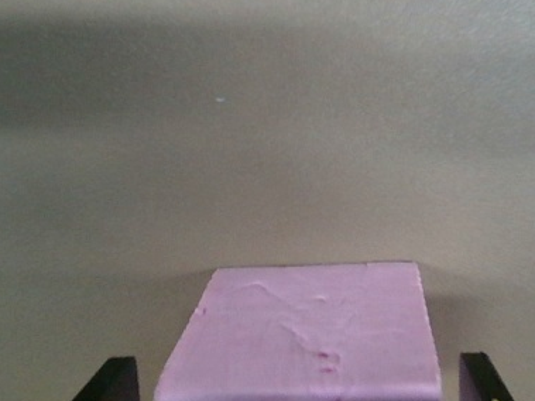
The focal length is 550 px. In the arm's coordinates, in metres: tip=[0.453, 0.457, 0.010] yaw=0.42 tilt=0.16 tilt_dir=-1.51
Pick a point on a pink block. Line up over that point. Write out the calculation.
Pink block: at (298, 380)
Going straight down, the gripper lands at: (305, 335)
Offset right in the picture: about 0.005 m
Offset up in the picture: about 0.026 m (measured in the arm's xy plane; from this camera angle, the point appears below the landing spot)
Picture right, in the arm's axes = (cos(yaw), sin(yaw)) = (cos(0.42), sin(0.42)) = (0.913, 0.408)
Picture up, in the arm's axes = (-sin(yaw), cos(yaw)) = (-0.408, 0.913)
Move = offset right * picture right + offset up * picture up = 0.005 * (0.913, 0.408) + 0.026 * (-0.408, 0.913) = (-0.006, 0.026) m
Target = tip + move = (0.453, 0.457) + (-0.006, 0.026) = (0.447, 0.483) m
Distance to move = sqrt((-0.006)^2 + 0.026^2) = 0.027 m
Lined up already (within 0.02 m)? 0.027 >= 0.02, so no
